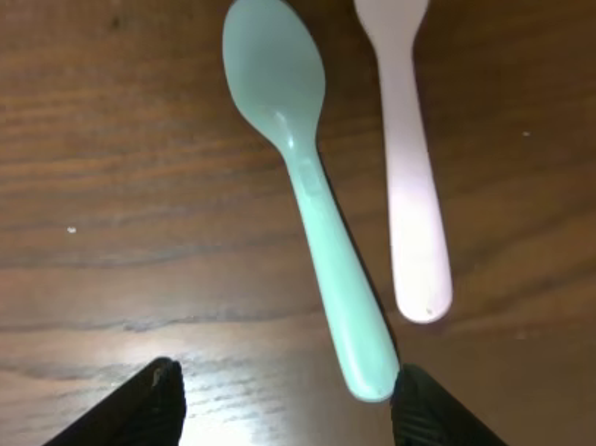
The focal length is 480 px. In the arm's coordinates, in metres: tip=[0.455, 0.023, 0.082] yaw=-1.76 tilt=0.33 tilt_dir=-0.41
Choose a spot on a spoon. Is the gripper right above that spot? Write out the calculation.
Spoon: at (276, 75)
Spot straight below the gripper: (265, 291)
Offset right in the picture ~ 0.003 m
Offset up in the picture ~ 0.081 m
Picture right, in the arm's axes = (cos(yaw), sin(yaw)) = (cos(-1.76), sin(-1.76)) = (-0.188, -0.982)
Picture up, in the arm's axes = (-sin(yaw), cos(yaw)) = (0.982, -0.188)
Move = offset right * picture right + offset up * picture up = 0.003 * (-0.188, -0.982) + 0.081 * (0.982, -0.188) = (0.079, -0.018) m
Goal = tip + move = (0.455, 0.023) + (0.079, -0.018) = (0.534, 0.005) m
Distance to move = sqrt(0.079**2 + (-0.018)**2) = 0.081 m
Lined up (within 0.02 m)? 0.081 >= 0.02, so no
